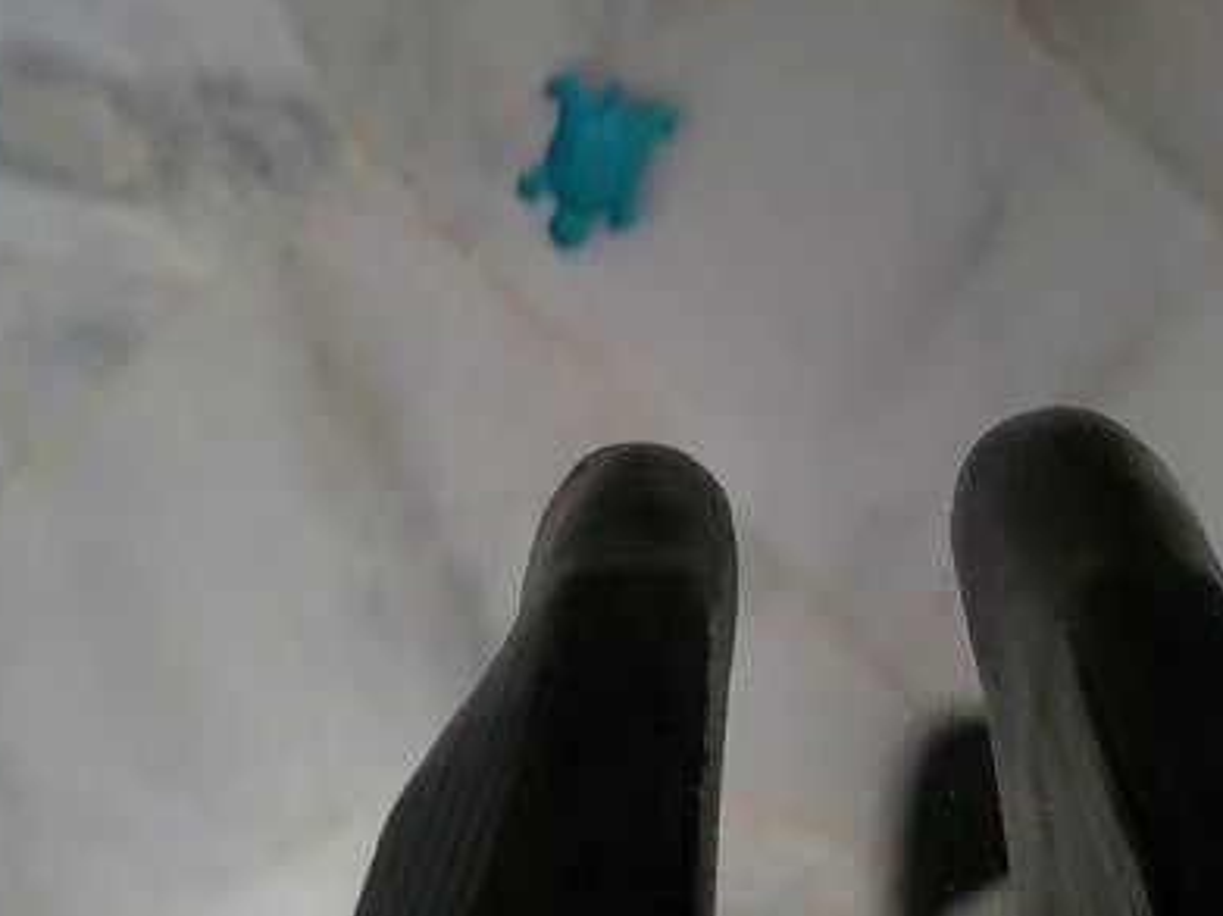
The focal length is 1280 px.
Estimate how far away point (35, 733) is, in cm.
71.0
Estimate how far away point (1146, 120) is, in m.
0.678
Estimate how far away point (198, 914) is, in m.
0.699
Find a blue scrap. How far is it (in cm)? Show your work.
Pixel: (592, 154)
Edges: (554, 241), (621, 83)
Apparent size = √((621 - 554)² + (241 - 83)²) = 172 px
Real size ≈ 9.2 cm
Distance from the camera = focal length × real size / apparent size = 1280 × 9.2 / 172 = 68.5 cm
